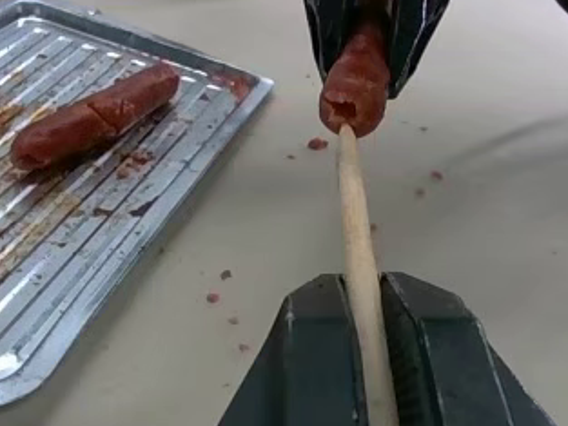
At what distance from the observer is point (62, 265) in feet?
0.743

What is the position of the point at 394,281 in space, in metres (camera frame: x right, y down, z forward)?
(0.014, 0.009, 0.091)

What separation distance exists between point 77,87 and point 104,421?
189 millimetres

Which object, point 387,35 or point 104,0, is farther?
point 104,0

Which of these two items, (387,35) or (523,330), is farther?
(523,330)

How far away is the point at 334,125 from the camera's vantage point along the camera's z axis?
0.553 ft

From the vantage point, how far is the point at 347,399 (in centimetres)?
6.8

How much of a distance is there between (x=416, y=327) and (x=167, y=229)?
0.602ft

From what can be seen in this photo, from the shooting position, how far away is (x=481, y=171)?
32.2cm

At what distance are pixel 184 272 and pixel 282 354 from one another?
6.38 inches

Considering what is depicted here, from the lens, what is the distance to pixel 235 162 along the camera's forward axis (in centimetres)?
29.6

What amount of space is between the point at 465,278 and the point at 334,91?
11.5 centimetres

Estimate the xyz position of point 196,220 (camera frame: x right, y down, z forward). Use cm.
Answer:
(-3.2, 0.3, 25.8)

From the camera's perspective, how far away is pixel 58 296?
0.214m

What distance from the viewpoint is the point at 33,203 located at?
0.252 meters

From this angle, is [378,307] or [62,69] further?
[62,69]

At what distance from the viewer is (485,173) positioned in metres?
0.322

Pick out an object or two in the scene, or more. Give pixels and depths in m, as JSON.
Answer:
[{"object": "wooden skewer", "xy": [365, 294], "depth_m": 0.096}]
